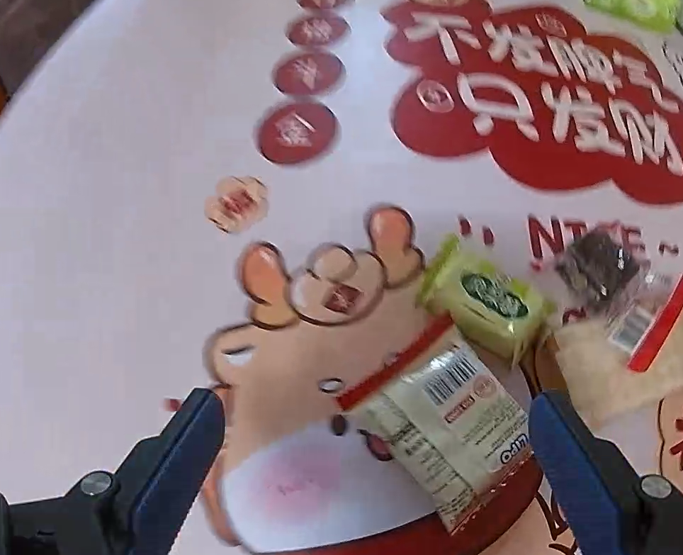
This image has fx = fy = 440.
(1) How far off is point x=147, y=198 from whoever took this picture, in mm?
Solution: 255 millimetres
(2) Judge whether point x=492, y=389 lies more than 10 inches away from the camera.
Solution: no
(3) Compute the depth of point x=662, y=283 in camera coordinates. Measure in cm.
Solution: 23 centimetres
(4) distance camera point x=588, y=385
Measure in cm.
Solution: 19 centimetres
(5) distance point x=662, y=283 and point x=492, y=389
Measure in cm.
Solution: 15 centimetres
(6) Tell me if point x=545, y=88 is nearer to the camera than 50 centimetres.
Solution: yes
